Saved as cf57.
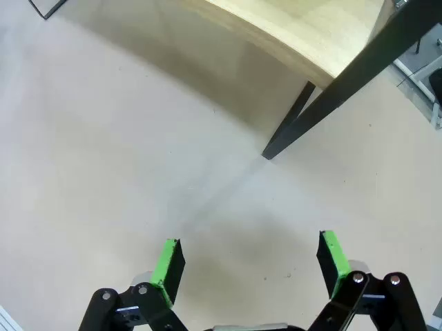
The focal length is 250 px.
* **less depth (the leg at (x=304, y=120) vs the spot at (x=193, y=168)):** the leg at (x=304, y=120)
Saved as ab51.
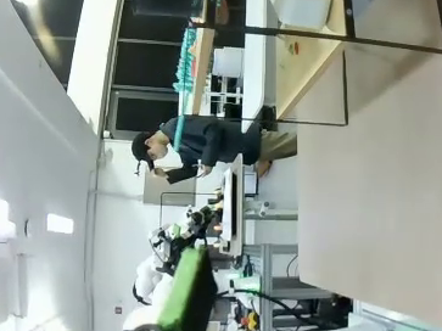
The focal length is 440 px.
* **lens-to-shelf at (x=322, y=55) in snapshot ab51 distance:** 60.4 cm
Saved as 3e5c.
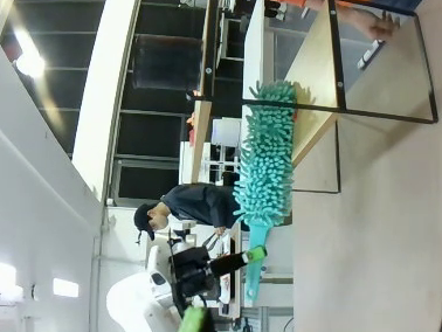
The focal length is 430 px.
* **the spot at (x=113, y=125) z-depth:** 543.0 cm
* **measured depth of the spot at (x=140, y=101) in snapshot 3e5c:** 549.2 cm
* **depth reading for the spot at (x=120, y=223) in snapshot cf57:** 22.4 cm
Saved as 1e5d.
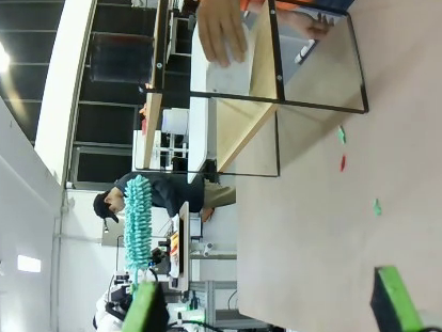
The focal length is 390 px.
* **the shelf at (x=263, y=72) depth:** 58.3 cm
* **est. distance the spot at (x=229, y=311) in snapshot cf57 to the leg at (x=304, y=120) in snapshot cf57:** 18.1 cm
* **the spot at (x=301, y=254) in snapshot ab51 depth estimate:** 123.3 cm
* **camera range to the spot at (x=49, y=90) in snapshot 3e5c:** 525.3 cm
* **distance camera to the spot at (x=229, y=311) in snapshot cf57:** 21.5 cm
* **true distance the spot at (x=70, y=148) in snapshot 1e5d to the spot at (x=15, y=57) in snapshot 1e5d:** 159.0 cm
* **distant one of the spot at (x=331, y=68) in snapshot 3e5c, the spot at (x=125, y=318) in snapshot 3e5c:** the spot at (x=125, y=318) in snapshot 3e5c
